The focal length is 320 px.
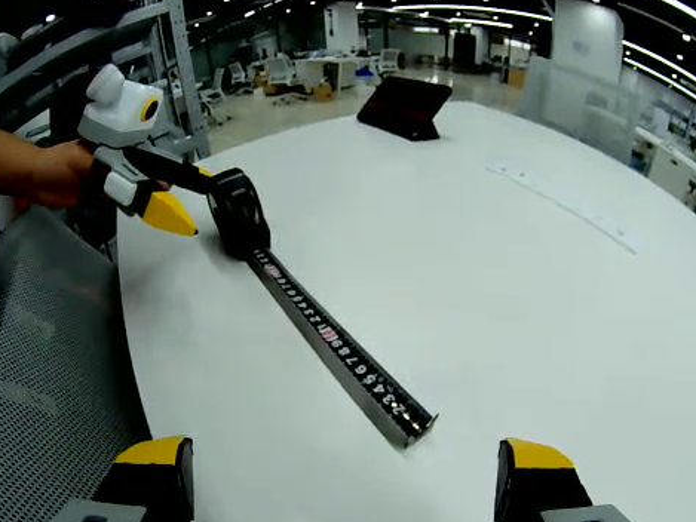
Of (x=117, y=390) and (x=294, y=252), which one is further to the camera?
(x=294, y=252)

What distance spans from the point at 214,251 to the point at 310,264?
4.74 inches

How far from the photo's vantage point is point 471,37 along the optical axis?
4.782 meters

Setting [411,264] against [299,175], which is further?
[299,175]

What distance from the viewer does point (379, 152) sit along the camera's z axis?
0.556 meters

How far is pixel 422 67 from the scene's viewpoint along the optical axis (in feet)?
17.025

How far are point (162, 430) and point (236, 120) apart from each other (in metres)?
3.972

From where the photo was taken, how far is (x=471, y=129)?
2.316 feet

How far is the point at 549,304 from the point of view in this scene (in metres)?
0.261

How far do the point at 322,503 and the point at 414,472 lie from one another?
0.060 meters

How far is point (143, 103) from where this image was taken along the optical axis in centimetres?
22.2

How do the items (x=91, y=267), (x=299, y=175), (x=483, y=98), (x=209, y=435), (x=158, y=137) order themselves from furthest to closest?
1. (x=483, y=98)
2. (x=158, y=137)
3. (x=299, y=175)
4. (x=91, y=267)
5. (x=209, y=435)

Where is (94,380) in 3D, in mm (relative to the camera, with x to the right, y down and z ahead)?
(-230, 102, 199)

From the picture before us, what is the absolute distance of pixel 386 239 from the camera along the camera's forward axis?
0.341 metres

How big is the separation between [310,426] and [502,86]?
6.487 m

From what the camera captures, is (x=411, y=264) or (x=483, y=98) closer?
(x=411, y=264)

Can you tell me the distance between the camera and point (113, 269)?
1.152 feet

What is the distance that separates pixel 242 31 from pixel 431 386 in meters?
6.199

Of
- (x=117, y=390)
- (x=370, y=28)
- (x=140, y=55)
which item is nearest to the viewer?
(x=117, y=390)

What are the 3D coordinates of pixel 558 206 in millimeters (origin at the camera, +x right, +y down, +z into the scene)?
(331, -92, 411)

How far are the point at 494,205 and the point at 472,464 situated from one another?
345 millimetres

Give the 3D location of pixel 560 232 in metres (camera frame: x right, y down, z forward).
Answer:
(0.288, -0.045, 0.357)

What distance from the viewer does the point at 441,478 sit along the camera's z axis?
6.05 inches
